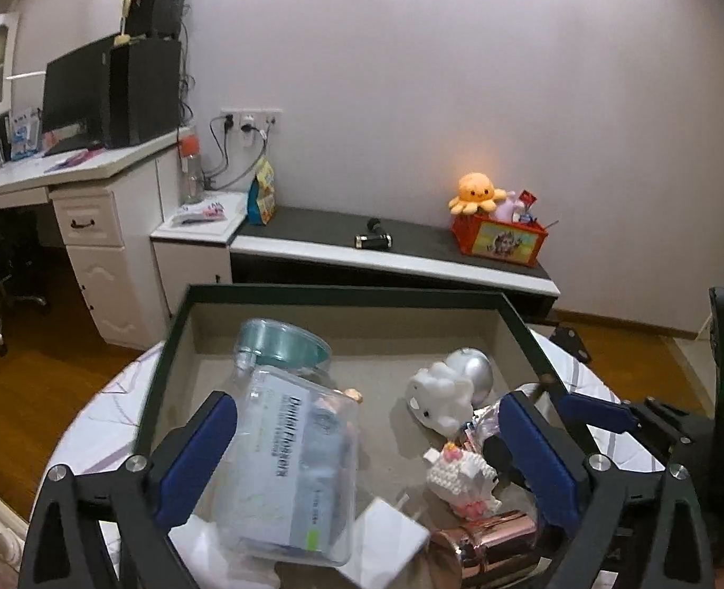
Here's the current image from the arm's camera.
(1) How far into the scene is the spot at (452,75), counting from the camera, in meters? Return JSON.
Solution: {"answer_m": 0.949}
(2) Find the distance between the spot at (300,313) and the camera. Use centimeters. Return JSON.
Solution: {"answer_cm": 26.0}
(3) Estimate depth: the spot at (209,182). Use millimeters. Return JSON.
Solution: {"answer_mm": 1178}
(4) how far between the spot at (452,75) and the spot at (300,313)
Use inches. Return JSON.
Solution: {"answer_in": 44.3}
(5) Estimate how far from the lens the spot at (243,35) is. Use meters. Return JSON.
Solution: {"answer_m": 0.842}
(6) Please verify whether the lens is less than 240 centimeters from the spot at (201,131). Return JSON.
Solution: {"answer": true}
